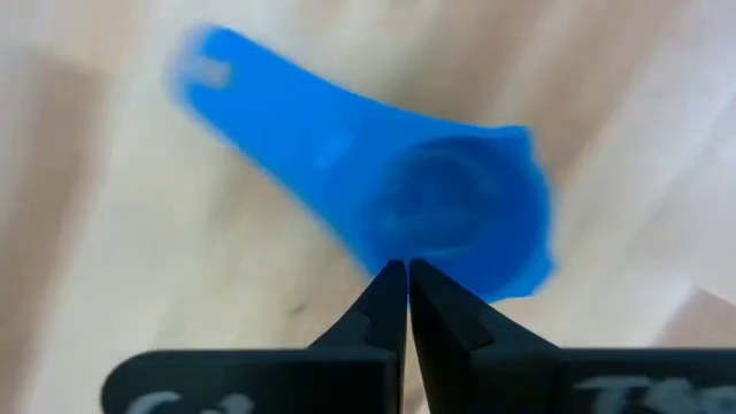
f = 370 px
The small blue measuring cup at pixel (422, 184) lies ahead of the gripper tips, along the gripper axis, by 4 centimetres.
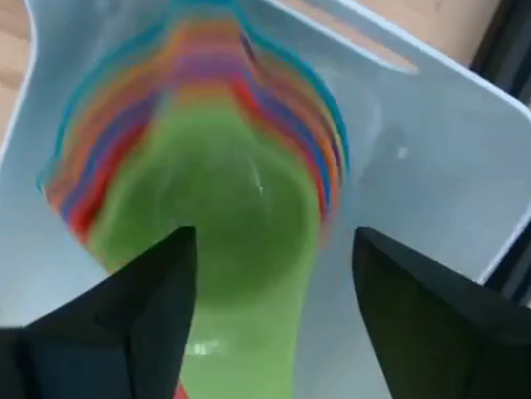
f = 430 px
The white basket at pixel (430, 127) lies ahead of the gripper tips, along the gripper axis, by 7 centimetres.
